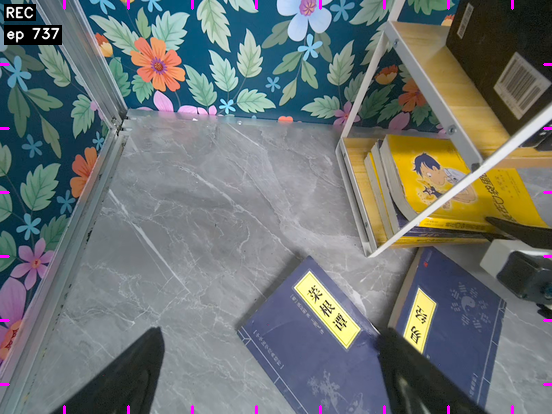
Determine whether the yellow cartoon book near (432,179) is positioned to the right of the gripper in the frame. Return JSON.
{"value": true}
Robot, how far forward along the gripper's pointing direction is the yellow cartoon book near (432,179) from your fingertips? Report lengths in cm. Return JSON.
{"value_cm": 24.7}
